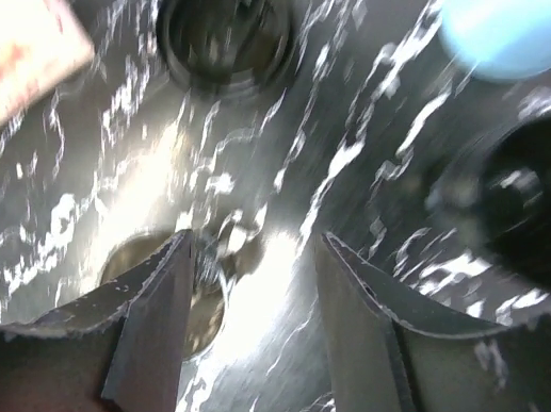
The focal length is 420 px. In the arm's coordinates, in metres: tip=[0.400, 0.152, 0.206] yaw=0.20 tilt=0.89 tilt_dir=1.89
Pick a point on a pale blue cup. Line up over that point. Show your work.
Pale blue cup: at (518, 10)
Where the gripper would land: (291, 211)
Offset right in the picture ≈ 0.135 m
Offset up in the picture ≈ 0.118 m
Picture right, in the arm's axes = (cos(yaw), sin(yaw)) = (cos(0.20), sin(0.20)) = (0.980, 0.199)
Picture up, in the arm's axes = (-sin(yaw), cos(yaw)) = (-0.199, 0.980)
Move = offset right × picture right + offset up × picture up = 0.135 × (0.980, 0.199) + 0.118 × (-0.199, 0.980) = (0.109, 0.143) m
New position = tip + move = (0.400, 0.152) + (0.109, 0.143) = (0.509, 0.295) m
Length of the move = √(0.109² + 0.143²) = 0.180 m
Already lined up (within 0.02 m)? 0.180 ≥ 0.02, so no
